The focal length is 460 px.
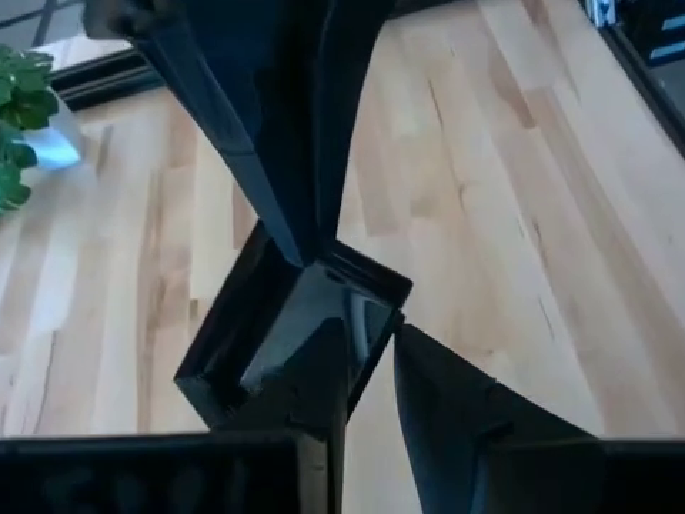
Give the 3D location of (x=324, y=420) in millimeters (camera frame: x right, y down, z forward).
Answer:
(-2, 22, 62)

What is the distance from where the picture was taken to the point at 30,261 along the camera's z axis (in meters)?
0.498

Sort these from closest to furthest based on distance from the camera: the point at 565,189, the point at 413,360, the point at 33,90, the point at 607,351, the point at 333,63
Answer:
the point at 413,360
the point at 333,63
the point at 607,351
the point at 565,189
the point at 33,90

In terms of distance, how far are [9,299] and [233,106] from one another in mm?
508

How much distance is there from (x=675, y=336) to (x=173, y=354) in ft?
1.298

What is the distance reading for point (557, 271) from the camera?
0.370 m

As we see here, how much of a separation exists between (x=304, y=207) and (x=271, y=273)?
2.3cm

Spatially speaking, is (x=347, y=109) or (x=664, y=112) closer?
(x=347, y=109)

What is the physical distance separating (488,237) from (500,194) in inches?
1.79

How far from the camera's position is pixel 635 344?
33.2 centimetres

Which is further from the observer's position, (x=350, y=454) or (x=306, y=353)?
(x=350, y=454)

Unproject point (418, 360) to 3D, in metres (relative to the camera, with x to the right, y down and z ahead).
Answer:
(0.014, 0.019, 0.084)

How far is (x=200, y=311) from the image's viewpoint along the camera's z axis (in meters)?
0.422

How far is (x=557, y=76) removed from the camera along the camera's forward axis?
18.44 inches

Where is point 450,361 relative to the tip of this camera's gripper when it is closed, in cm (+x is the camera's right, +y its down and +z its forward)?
(1.1, -0.1, -2.6)

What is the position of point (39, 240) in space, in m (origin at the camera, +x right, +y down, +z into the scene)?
(-0.343, -0.019, 0.512)

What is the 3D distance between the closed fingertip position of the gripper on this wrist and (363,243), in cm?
31.3

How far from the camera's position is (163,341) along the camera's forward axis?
415mm

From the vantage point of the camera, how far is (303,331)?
125 mm

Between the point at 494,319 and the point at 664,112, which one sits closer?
the point at 494,319

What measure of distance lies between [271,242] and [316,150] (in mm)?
31

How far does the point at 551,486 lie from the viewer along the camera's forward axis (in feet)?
0.147

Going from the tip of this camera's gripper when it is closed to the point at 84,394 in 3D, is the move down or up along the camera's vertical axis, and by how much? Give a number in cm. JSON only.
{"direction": "down", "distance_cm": 10.3}

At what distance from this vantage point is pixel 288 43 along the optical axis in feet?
0.341

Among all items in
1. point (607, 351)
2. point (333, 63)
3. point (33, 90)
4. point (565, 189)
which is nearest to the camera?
point (333, 63)

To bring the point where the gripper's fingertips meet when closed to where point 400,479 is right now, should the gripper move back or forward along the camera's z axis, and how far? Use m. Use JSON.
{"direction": "forward", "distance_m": 0.212}

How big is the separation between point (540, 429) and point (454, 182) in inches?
15.36
